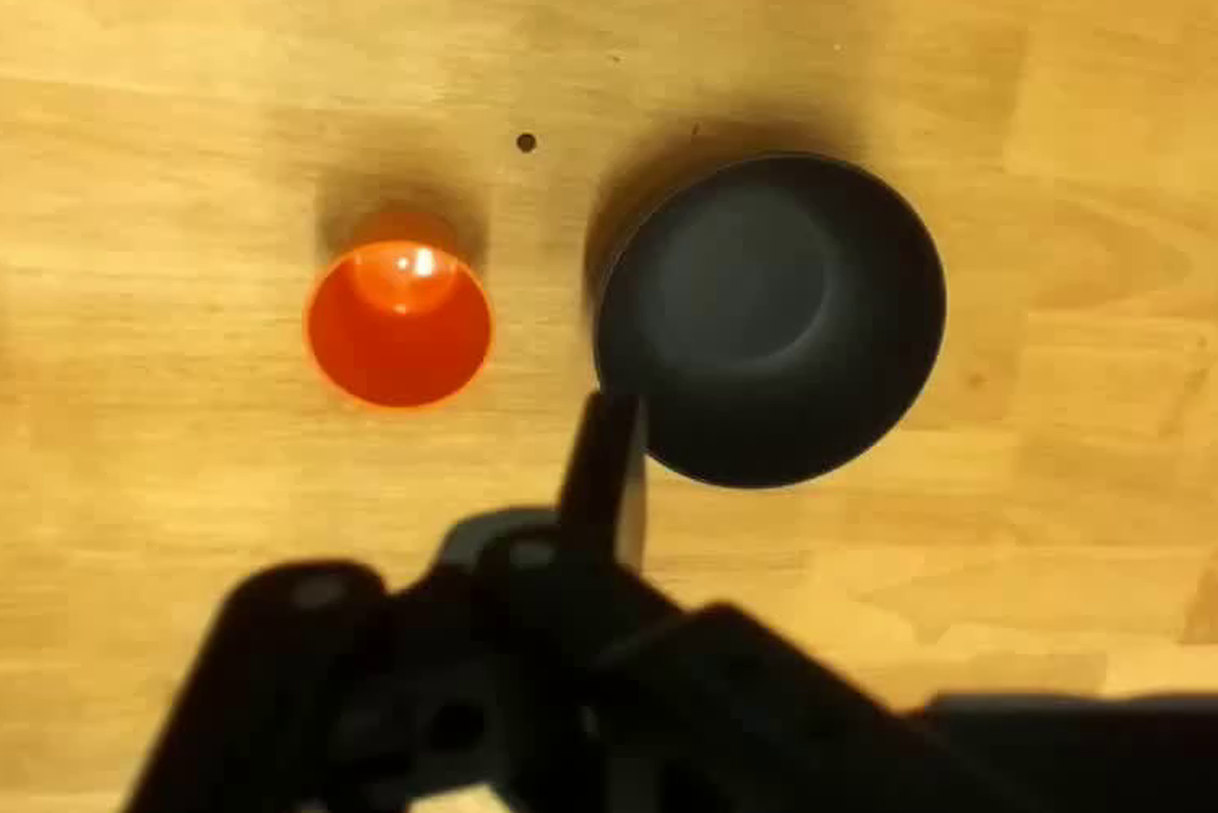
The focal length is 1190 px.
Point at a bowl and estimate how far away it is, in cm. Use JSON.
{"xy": [785, 320], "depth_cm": 61.8}
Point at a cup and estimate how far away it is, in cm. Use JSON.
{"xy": [398, 346], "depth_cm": 57.3}
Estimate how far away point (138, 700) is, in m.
0.626
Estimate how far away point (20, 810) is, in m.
0.636
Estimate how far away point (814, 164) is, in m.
0.538
